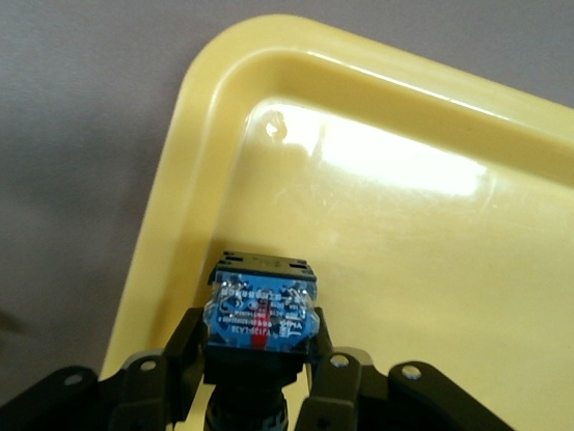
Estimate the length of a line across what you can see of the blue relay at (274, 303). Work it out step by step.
Real size ≈ 3.3 cm
Edges: (211, 297), (314, 308)
Size in the image = √((314 - 211)² + (308 - 297)²) = 104 px
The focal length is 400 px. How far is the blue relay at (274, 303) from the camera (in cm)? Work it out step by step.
Depth = focal length · real size / size in the image = 400 · 3.3 / 104 = 12.7 cm
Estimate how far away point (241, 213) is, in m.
0.173
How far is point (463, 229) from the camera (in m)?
0.180
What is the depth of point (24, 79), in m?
0.164
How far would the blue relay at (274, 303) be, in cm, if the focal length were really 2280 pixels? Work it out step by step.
Depth = focal length · real size / size in the image = 2280 · 3.3 / 104 = 72.3 cm
